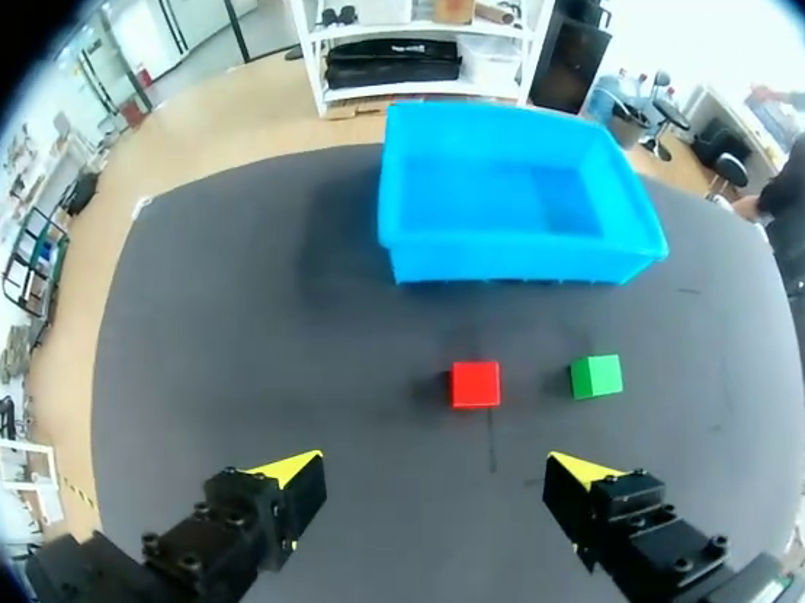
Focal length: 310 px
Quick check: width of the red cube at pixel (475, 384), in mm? 34 millimetres
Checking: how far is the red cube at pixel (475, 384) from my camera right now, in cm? 19.8 centimetres
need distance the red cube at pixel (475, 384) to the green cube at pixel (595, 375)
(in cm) 9.0 centimetres
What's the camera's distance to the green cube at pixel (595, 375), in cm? 20.1 centimetres
